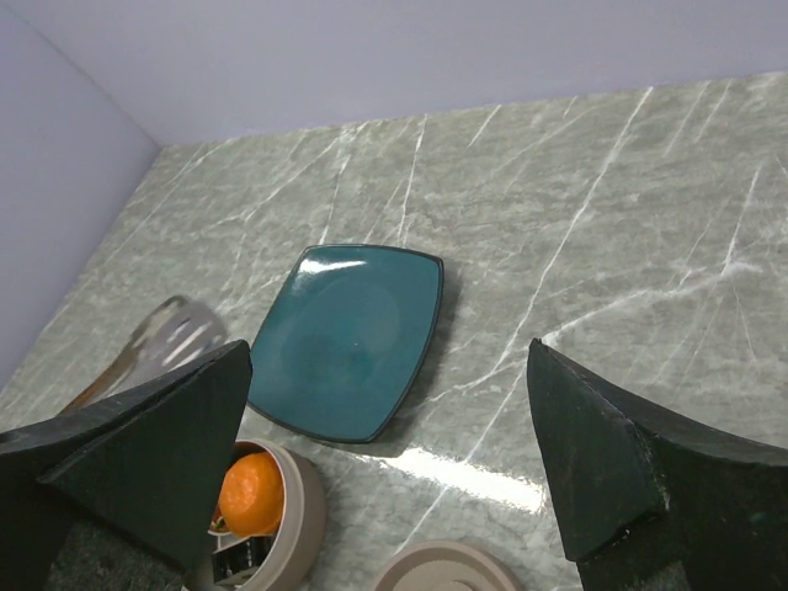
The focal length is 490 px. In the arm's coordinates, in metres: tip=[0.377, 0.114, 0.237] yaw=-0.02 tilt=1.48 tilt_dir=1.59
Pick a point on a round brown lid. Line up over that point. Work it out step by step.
Round brown lid: at (427, 565)
Where the gripper would land: (546, 495)
Offset right in the image ≈ -0.081 m
Offset up in the image ≈ -0.040 m
Image right, in the arm's axes = (cos(yaw), sin(yaw)) = (cos(-0.02), sin(-0.02)) = (1.000, -0.020)
Image up, in the arm's axes = (-sin(yaw), cos(yaw)) = (0.020, 1.000)
Move = offset right × image right + offset up × image up = -0.081 × (1.000, -0.020) + (-0.040) × (0.020, 1.000) = (-0.082, -0.038) m
Target = tip + move = (0.377, 0.114) + (-0.082, -0.038) = (0.295, 0.076) m
Length of the move = √((-0.082)² + (-0.038)²) = 0.090 m
Lined up before the move (within 0.02 m)? 0.090 ≥ 0.02, so no
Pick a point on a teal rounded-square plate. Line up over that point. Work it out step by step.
Teal rounded-square plate: at (342, 339)
Where the gripper would land: (546, 495)
Offset right in the image ≈ -0.159 m
Offset up in the image ≈ 0.145 m
Image right, in the arm's axes = (cos(yaw), sin(yaw)) = (cos(-0.02), sin(-0.02)) = (1.000, -0.020)
Image up, in the arm's axes = (-sin(yaw), cos(yaw)) = (0.020, 1.000)
Move = offset right × image right + offset up × image up = -0.159 × (1.000, -0.020) + 0.145 × (0.020, 1.000) = (-0.156, 0.148) m
Target = tip + move = (0.377, 0.114) + (-0.156, 0.148) = (0.221, 0.262) m
Length of the move = √((-0.156)² + 0.148²) = 0.215 m
Lined up before the move (within 0.02 m)? 0.215 ≥ 0.02, so no
